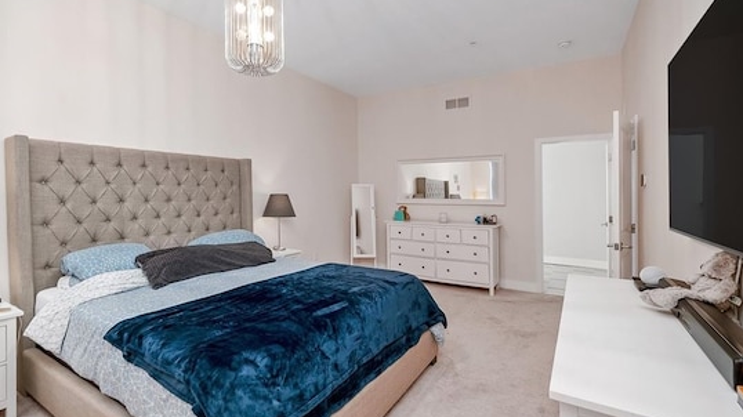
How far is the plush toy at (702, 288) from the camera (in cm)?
131.5
